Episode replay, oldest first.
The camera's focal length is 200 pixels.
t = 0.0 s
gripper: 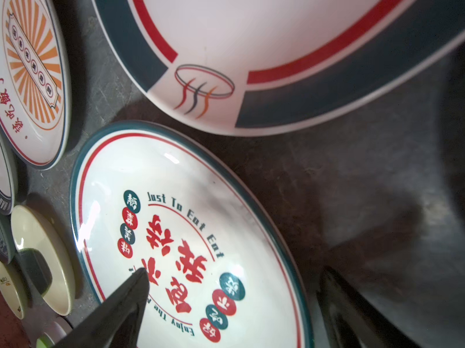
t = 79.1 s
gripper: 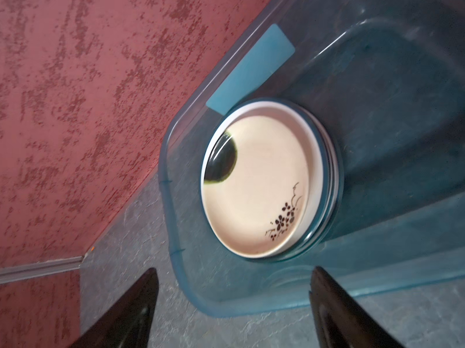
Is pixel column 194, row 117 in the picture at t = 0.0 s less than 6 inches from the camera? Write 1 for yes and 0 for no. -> 1
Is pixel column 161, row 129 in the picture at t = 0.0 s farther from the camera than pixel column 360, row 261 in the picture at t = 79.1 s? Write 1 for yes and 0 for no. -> 0
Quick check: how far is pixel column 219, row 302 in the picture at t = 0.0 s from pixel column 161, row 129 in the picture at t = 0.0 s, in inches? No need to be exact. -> approx. 4 inches
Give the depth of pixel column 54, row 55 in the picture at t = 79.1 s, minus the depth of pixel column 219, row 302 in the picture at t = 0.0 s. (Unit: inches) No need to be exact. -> 5 inches
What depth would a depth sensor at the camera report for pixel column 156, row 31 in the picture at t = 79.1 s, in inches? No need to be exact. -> approx. 11 inches
